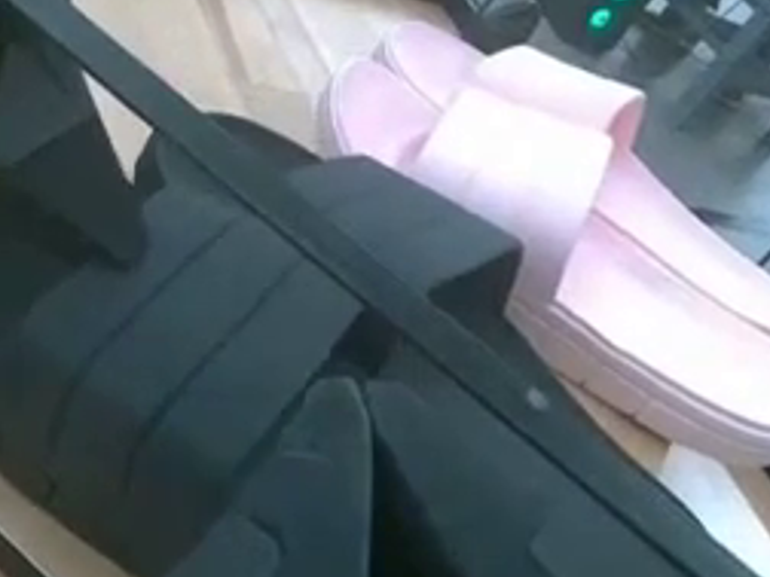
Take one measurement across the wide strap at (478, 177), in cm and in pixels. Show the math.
Physical span ~ 7.2 cm
Endpoints: (418, 150), (582, 225)
Span in the image = sqrt((582 - 418)**2 + (225 - 150)**2) = 180 px
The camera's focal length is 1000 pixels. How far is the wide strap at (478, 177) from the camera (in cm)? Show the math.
Distance = focal length * physical span / span in the image = 1000 * 7.2 / 180 = 40.0 cm
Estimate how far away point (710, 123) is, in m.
3.49
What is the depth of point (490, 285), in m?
0.34
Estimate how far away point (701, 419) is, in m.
0.40
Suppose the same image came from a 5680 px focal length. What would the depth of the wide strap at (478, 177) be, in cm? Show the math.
Distance = focal length * physical span / span in the image = 5680 * 7.2 / 180 = 227.2 cm
